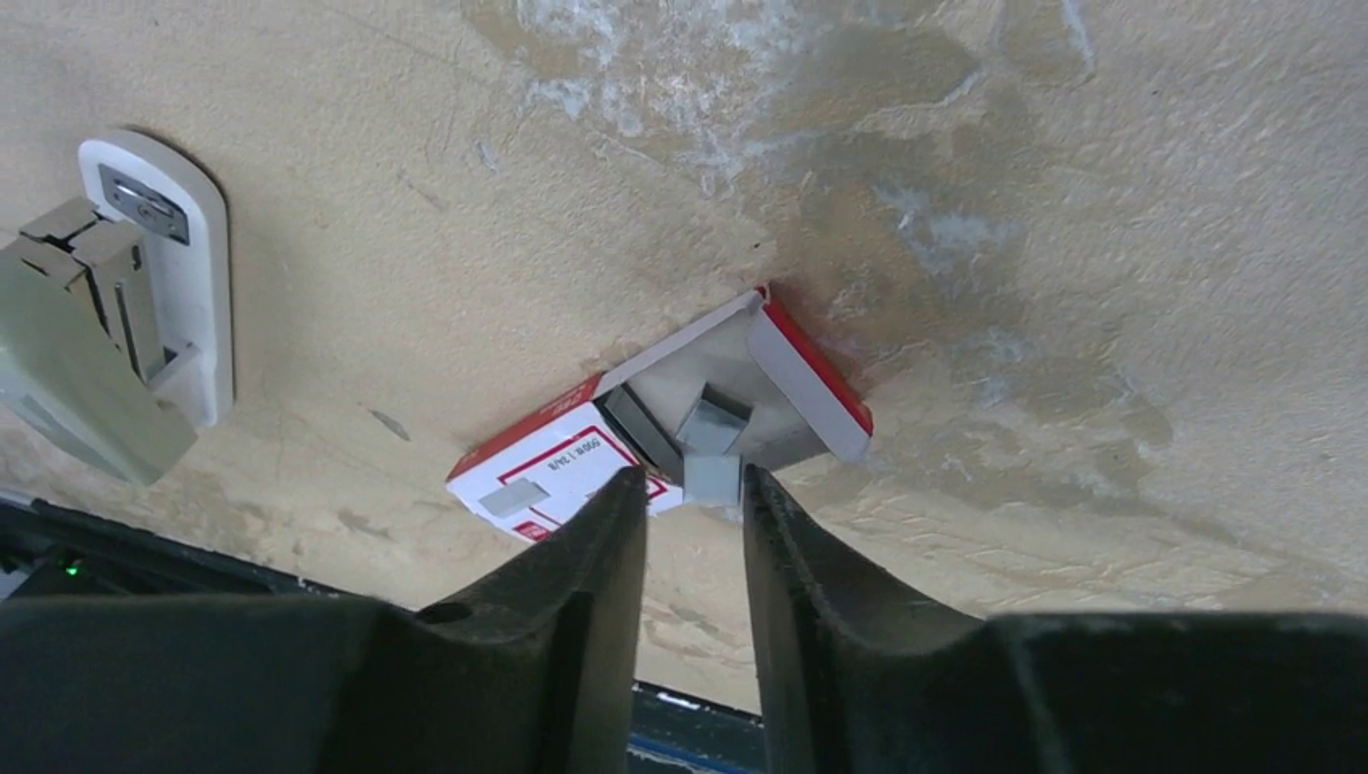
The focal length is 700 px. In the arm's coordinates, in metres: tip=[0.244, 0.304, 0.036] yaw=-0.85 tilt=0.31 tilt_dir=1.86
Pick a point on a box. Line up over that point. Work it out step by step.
Box: at (525, 474)
Spot straight below the gripper: (720, 439)
Gap right in the image ≈ -0.052 m
Gap up in the image ≈ -0.021 m
Image right, in the arm's axes = (cos(yaw), sin(yaw)) = (cos(-0.85), sin(-0.85)) = (0.660, -0.751)
Image up, in the arm's axes = (-sin(yaw), cos(yaw)) = (0.751, 0.660)
Move = gap right * image right + gap up * image up = -0.052 * (0.660, -0.751) + (-0.021) * (0.751, 0.660) = (-0.050, 0.025) m
Goal = tip + move = (0.244, 0.304) + (-0.050, 0.025) = (0.194, 0.329) m
Distance to move = sqrt((-0.050)^2 + 0.025^2) = 0.056 m
Lined up already (within 0.02 m)? 0.056 >= 0.02, so no
